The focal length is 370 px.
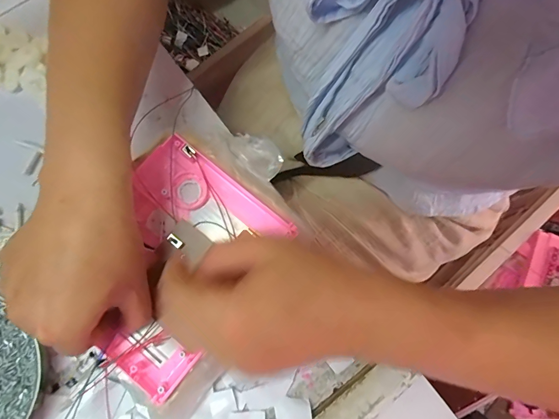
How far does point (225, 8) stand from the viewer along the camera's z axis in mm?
962

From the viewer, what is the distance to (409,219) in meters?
0.406

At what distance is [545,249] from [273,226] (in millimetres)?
535

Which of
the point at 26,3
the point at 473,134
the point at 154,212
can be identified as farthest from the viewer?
the point at 26,3

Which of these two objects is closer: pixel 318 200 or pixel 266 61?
pixel 318 200

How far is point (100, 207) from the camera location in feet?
0.684

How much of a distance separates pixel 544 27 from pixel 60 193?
0.257m

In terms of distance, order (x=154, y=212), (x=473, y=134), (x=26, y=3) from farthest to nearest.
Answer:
(x=26, y=3) > (x=154, y=212) > (x=473, y=134)

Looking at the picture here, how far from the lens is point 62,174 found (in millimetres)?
205

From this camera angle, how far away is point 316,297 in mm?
194

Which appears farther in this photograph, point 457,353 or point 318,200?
point 318,200

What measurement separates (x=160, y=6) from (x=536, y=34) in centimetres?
25.0

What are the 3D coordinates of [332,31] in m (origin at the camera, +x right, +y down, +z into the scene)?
(0.035, -0.120, 0.251)

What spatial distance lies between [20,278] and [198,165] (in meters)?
0.149

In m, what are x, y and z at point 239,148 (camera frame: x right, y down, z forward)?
(-0.035, -0.053, 0.320)

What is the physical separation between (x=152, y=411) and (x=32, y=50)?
0.345 meters

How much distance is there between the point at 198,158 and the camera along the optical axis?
302 mm

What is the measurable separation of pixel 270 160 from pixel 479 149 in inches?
6.17

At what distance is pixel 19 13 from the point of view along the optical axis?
0.361 meters

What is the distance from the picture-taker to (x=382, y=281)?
0.198 m

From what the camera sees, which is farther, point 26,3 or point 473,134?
point 26,3

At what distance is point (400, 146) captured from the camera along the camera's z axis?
0.889 feet

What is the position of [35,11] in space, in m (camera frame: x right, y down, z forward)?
(-0.251, -0.204, 0.364)
